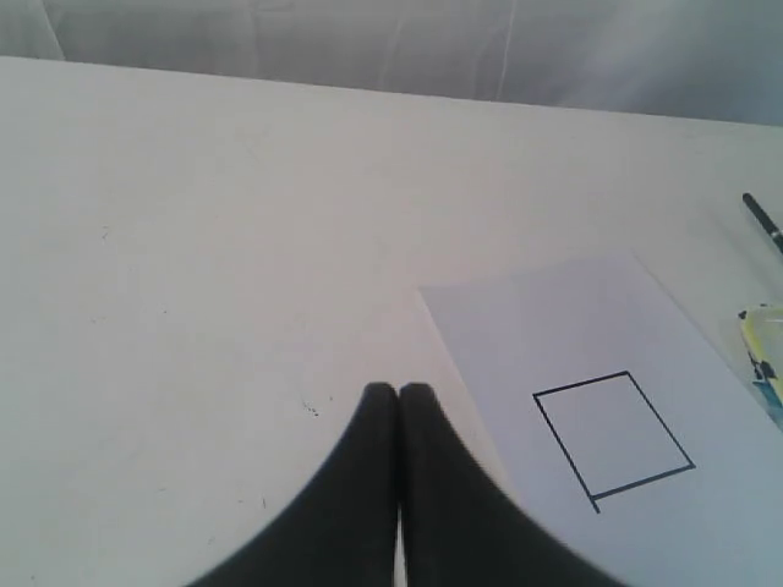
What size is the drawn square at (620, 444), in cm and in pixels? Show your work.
Actual size ~ 7.9 cm
Opposite edges: (586, 382), (643, 485)
Apparent size = sqrt((643 - 586)**2 + (485 - 382)**2) = 118 px
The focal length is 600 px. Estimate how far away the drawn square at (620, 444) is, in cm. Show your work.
Depth = focal length * actual size / apparent size = 600 * 7.9 / 118 = 40.2 cm
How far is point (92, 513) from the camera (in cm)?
36.3
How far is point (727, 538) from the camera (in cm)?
37.6
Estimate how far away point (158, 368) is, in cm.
43.5
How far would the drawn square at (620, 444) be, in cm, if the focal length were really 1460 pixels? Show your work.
Depth = focal length * actual size / apparent size = 1460 * 7.9 / 118 = 97.7 cm
